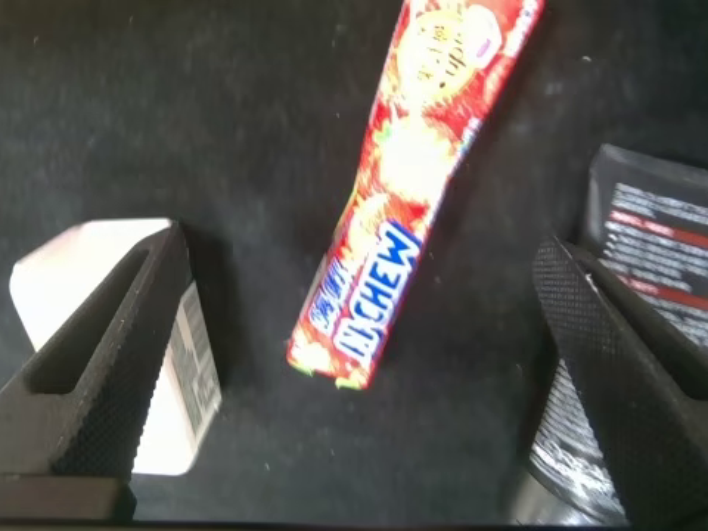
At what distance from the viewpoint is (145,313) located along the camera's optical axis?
0.100 m

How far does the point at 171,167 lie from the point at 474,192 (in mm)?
94

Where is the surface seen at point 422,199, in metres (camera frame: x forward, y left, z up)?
(0.129, -0.018, 0.017)

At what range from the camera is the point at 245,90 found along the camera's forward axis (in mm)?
136

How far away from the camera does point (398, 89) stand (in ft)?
0.386

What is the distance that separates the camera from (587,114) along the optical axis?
0.133 metres

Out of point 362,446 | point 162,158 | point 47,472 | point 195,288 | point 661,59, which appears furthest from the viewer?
point 362,446

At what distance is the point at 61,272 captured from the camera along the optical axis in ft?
0.431

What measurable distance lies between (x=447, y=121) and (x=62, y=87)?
0.114 m

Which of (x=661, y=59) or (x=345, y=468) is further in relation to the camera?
(x=345, y=468)

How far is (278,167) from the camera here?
146 mm

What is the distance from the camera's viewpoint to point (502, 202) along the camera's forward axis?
14.6cm

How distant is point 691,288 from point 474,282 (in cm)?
5.9

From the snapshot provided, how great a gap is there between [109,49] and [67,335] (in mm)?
91

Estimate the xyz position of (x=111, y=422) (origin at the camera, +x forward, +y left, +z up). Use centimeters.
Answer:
(8.2, 4.3, -2.8)

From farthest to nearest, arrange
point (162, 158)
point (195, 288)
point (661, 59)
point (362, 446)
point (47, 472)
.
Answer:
point (362, 446)
point (195, 288)
point (162, 158)
point (661, 59)
point (47, 472)

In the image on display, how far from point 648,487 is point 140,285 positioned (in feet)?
0.339

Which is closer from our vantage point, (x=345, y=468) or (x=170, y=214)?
(x=170, y=214)

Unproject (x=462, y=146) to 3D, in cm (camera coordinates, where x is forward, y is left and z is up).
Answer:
(12.3, -2.7, 3.0)

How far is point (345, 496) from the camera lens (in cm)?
21.6

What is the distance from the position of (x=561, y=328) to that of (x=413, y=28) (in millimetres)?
80

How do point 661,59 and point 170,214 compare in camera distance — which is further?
point 170,214

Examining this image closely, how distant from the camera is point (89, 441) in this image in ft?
0.238
